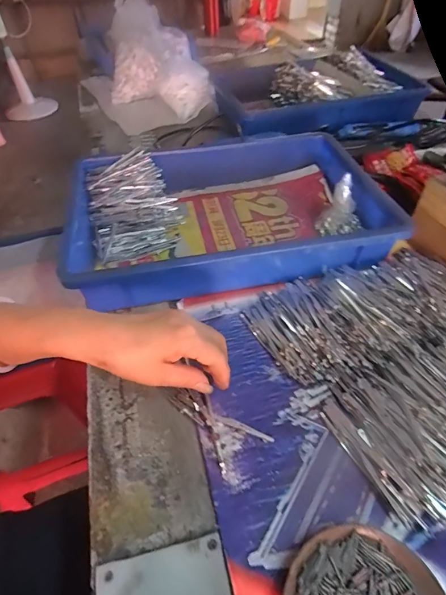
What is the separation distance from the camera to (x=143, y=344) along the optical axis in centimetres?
28.4

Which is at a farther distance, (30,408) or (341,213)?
(30,408)

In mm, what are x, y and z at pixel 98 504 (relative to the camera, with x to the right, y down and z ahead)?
(-107, 178, 300)

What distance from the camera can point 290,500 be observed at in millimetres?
299

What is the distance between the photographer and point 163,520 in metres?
0.291

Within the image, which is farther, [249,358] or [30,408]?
[30,408]

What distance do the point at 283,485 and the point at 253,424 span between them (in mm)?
59

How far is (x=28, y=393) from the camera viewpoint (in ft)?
2.013

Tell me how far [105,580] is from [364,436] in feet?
0.794

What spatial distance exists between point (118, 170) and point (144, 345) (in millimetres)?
355

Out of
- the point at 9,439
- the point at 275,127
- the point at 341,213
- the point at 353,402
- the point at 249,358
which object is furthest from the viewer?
the point at 9,439

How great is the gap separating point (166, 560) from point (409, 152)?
2.252 feet

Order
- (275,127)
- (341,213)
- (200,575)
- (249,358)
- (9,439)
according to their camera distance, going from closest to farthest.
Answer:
(200,575), (249,358), (341,213), (275,127), (9,439)

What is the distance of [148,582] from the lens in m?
0.257

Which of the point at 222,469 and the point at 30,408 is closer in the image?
the point at 222,469

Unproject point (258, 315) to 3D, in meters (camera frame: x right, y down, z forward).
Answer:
(0.043, 0.022, 0.418)

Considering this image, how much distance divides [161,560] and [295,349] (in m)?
0.221

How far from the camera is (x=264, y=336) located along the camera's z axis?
403 millimetres

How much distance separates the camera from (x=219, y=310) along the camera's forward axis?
17.36 inches

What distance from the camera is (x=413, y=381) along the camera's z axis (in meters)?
0.348

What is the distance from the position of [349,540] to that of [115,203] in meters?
0.483

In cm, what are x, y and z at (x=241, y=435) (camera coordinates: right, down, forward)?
(1.8, 13.2, 33.5)

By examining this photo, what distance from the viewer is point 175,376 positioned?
307 mm
